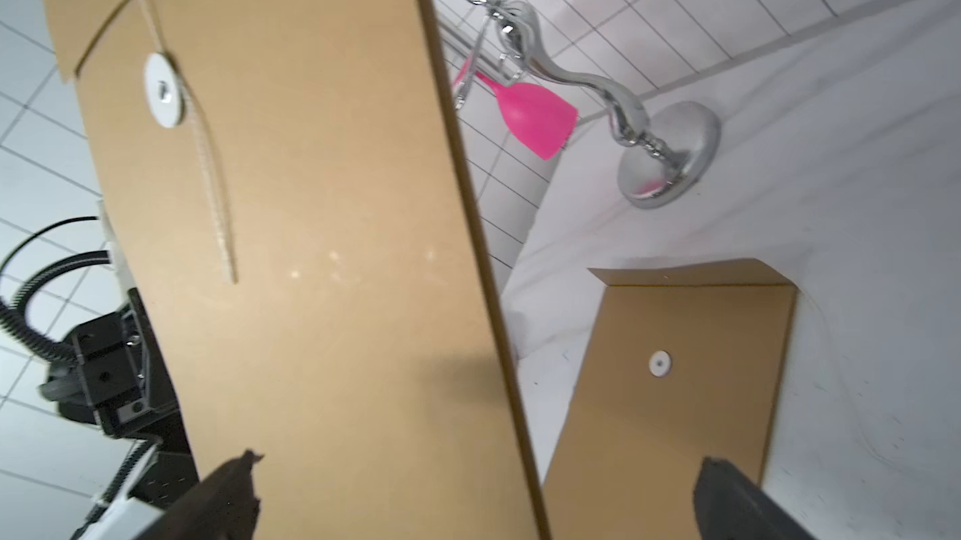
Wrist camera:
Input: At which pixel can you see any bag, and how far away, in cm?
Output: (326, 241), 12.5 centimeters
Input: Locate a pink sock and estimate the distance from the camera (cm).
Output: This photo doesn't show any pink sock.
